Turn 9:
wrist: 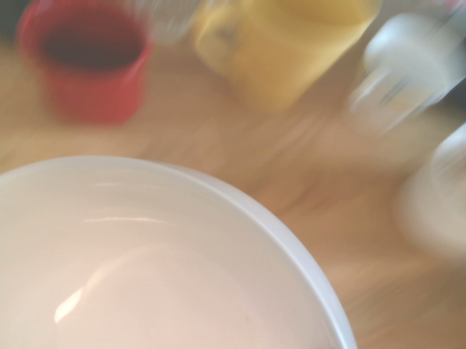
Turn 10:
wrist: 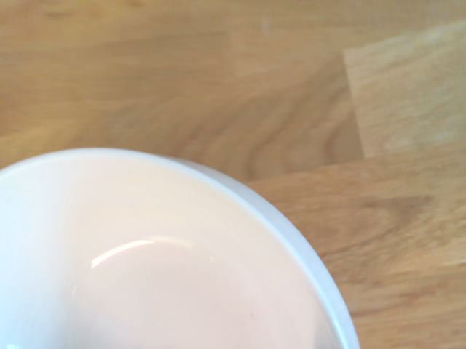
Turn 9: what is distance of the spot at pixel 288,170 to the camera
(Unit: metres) roughly 0.410 m
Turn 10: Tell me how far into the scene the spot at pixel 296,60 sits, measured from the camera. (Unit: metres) roughly 0.204 m
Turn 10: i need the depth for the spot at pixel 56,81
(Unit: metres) roughly 0.231 m
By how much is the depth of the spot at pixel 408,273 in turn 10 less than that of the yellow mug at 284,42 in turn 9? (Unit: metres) 0.172 m
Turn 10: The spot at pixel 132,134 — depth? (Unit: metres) roughly 0.218 m
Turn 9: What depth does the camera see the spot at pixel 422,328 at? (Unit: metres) roughly 0.365 m
